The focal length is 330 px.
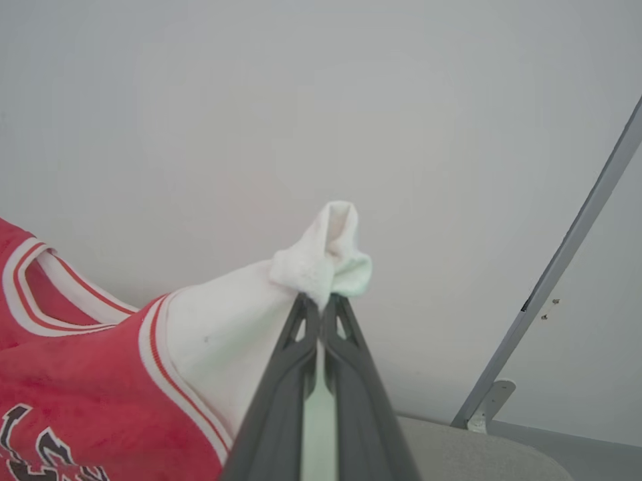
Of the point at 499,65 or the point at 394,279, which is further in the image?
the point at 394,279

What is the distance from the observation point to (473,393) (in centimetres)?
64.7

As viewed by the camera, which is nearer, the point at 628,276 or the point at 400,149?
the point at 400,149

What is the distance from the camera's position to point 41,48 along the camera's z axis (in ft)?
1.191

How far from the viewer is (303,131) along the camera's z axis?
39.4 cm

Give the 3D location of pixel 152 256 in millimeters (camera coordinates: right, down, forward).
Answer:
(-263, 26, 508)

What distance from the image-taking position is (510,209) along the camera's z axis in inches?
16.93

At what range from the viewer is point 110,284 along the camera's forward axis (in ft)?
1.789

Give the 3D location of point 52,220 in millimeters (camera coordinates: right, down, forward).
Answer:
(-409, -30, 486)

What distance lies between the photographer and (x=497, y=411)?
2.190 feet

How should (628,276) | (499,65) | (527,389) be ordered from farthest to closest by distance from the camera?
(527,389) → (628,276) → (499,65)

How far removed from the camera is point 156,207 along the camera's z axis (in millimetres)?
461

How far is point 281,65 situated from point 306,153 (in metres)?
0.101

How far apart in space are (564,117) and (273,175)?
343 millimetres

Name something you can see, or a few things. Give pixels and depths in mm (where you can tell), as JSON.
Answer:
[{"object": "grey metal strut", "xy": [589, 214], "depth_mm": 434}, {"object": "garment", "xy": [53, 375]}]

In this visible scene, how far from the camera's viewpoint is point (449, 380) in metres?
0.607

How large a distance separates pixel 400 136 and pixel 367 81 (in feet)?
0.241

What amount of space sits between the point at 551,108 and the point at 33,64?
0.601m
